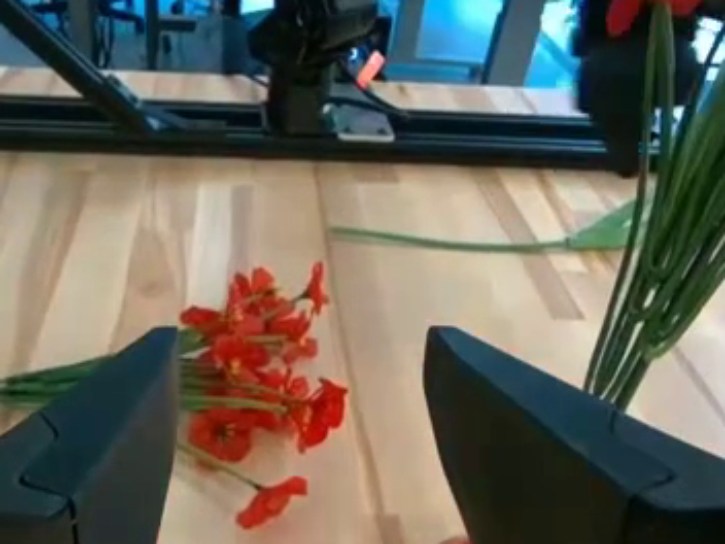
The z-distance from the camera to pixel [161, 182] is 530 millimetres.
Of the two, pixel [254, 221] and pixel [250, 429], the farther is pixel [254, 221].
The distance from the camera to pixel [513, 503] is 85 millimetres.
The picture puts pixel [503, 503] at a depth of 88 millimetres.
